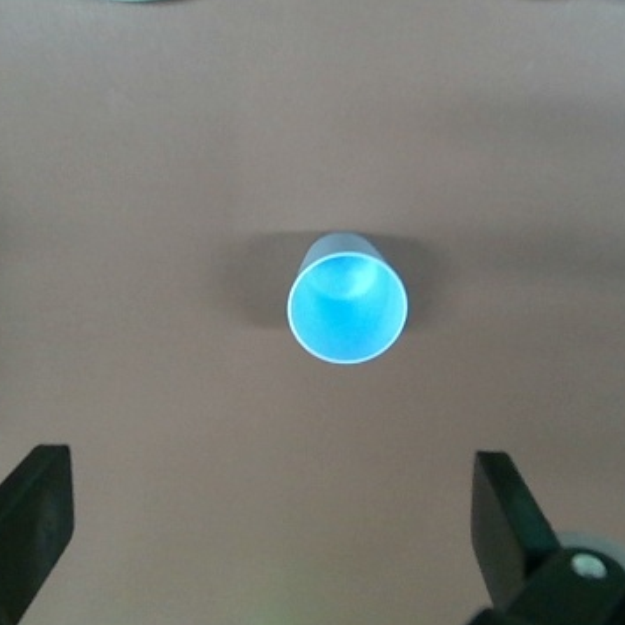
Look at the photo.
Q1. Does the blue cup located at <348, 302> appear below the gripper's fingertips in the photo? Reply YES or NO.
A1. NO

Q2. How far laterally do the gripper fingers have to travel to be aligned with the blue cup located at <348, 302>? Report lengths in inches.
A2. 1.3 to the right

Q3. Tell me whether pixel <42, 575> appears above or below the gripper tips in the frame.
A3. below

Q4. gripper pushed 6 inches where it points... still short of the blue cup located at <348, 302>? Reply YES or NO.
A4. YES

